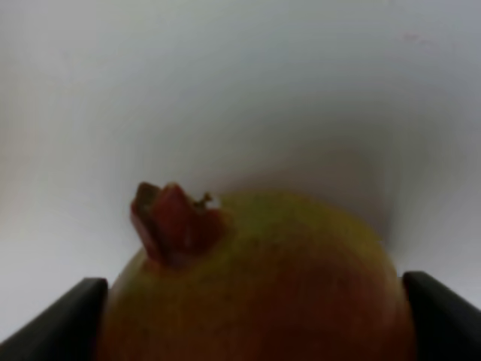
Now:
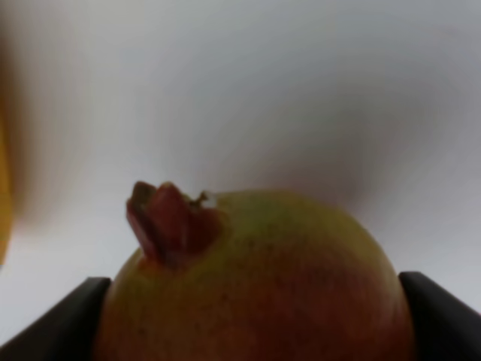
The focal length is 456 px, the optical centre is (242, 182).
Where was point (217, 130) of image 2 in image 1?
[163, 137]
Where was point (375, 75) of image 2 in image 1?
[336, 81]
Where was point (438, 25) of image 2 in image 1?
[404, 28]
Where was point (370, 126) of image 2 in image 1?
[330, 137]
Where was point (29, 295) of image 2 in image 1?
out of view
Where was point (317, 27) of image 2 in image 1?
[274, 25]
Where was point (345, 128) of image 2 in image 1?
[303, 139]
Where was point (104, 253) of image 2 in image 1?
[33, 273]
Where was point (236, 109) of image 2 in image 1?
[184, 113]
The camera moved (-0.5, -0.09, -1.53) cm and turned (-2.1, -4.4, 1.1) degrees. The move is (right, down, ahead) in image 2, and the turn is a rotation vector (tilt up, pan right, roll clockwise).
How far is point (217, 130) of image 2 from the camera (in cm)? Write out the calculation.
In image 1: (163, 137)
Lens distortion: small
Corrected for the turn = (163, 137) rotated by (2.1, 4.4, -1.1) degrees = (197, 122)
Disparity in x = 197 - 217 = -20 px
Pixels from centre = 197 - 242 = -45 px
Depth = (focal length · move right - pixels from centre · move ahead) / disparity = (456 · (-0.5) - (-45) · (-1.53)) / (-20) = (-228 - 68.85) / (-20) = -296.85 / (-20) = 14.8 cm
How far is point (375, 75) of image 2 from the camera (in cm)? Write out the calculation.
In image 1: (336, 81)
Lens distortion: small
Corrected for the turn = (336, 81) rotated by (2.1, 4.4, -1.1) degrees = (372, 59)
Disparity in y = 59 - 75 = -16 px
Pixels from centre = 59 - 182 = -123 px
Depth = (focal length · move down - pixels from centre · move ahead) / disparity = (456 · (-0.09) - (-123) · (-1.53)) / (-16) = (-41.04 - 188.19) / (-16) = -229.23 / (-16) = 14.3 cm
